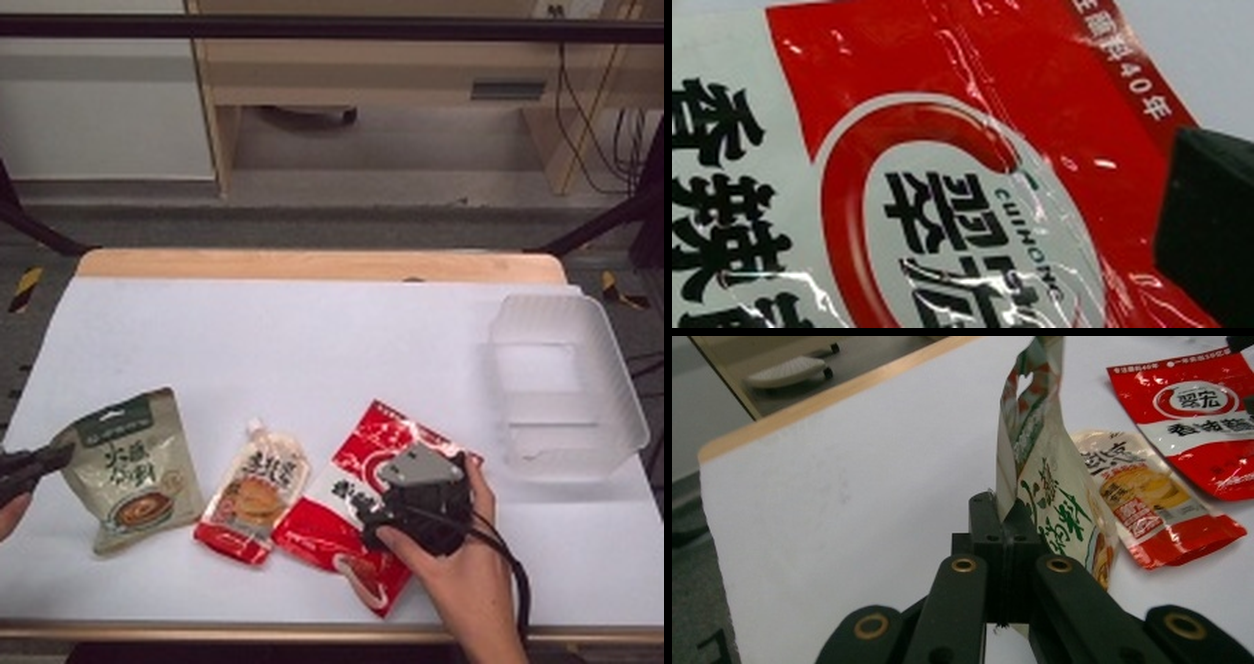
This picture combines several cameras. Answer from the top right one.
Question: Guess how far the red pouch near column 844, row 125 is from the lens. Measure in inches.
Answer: 5.9 in

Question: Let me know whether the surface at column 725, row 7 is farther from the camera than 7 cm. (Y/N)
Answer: Y

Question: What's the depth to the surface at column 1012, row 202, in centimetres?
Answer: 15.4 cm

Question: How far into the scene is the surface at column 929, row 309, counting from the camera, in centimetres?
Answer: 13.6 cm

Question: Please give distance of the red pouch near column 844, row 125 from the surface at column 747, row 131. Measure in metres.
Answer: 0.025 m

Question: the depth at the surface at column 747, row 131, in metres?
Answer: 0.138 m

